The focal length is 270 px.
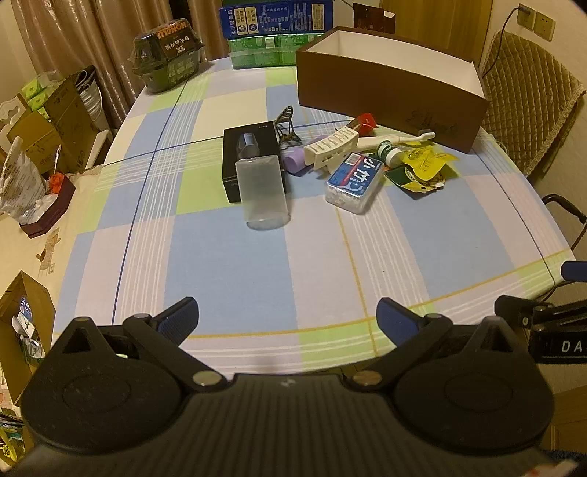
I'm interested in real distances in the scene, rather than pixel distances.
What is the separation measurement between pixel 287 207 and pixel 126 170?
0.32 metres

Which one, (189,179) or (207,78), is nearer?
(189,179)

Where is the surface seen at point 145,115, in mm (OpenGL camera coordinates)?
(-337, 280, -541)

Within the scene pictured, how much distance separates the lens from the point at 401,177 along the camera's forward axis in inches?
14.35

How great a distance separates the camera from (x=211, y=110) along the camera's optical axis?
514mm

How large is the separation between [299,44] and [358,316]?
0.63 metres

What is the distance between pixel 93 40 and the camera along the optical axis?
3.128 ft

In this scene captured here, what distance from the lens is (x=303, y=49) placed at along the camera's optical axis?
1.369ft

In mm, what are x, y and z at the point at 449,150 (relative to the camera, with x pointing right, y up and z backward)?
(283, 145, -403)

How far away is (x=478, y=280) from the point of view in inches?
10.39

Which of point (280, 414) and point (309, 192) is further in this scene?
point (309, 192)

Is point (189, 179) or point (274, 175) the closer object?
point (274, 175)

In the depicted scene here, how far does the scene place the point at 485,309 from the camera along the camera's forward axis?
24.2 cm

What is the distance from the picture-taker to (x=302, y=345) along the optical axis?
0.808 ft

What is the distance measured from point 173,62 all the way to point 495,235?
0.77m

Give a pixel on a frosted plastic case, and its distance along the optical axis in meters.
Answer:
[262,193], 0.317 meters

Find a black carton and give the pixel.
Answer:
[230,156]

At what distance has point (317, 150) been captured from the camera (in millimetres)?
345

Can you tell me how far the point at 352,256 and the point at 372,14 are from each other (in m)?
0.66
